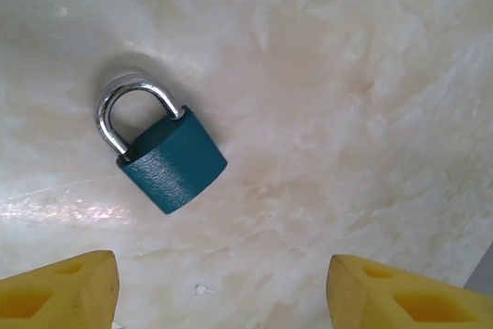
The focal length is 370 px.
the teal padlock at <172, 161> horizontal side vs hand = left
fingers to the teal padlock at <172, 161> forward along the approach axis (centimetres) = 5.9
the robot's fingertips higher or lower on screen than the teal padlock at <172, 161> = lower
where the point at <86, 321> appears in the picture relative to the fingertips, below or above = below
